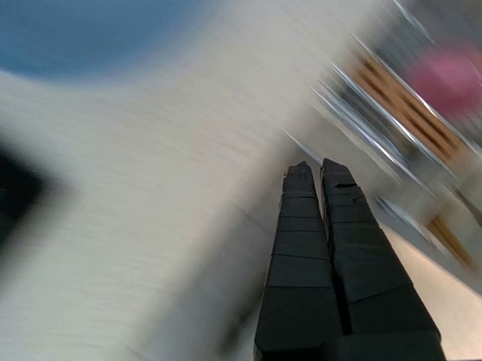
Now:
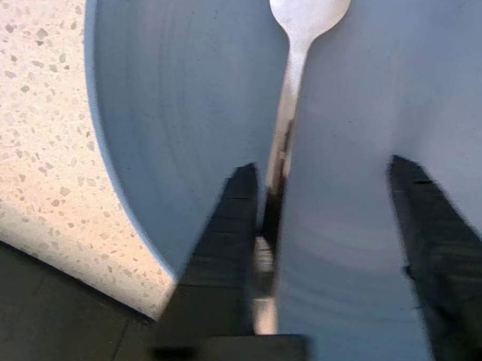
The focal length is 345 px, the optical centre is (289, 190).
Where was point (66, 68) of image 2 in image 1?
out of view
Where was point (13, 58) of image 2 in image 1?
out of view
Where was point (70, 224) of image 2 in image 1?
out of view
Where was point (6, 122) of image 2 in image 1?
out of view
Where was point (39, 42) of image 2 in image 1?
out of view
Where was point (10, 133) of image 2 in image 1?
out of view
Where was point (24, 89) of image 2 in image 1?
out of view
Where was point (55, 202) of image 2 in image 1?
out of view
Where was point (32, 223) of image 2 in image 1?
out of view
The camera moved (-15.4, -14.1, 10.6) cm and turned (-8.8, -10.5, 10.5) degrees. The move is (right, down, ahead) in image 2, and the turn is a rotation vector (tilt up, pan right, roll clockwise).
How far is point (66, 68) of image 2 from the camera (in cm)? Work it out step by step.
Same point in image 1: out of view, so can't triangulate
Depth ≈ 13.7 cm
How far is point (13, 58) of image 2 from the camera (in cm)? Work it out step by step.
Same point in image 1: out of view, so can't triangulate
Depth ≈ 13.9 cm
